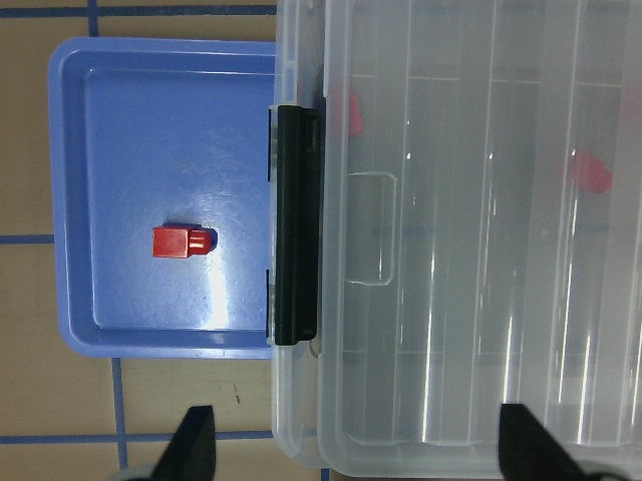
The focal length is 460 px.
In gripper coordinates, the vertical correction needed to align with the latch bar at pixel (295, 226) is 5 centimeters up.
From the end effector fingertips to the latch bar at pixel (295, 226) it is 20 centimeters.
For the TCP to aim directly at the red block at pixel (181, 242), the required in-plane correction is 16 centimeters left and 2 centimeters up.
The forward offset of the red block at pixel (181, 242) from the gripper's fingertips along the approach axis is 33 centimeters.
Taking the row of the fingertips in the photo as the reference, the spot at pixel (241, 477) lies below it.
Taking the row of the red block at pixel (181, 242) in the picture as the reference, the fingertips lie below it.
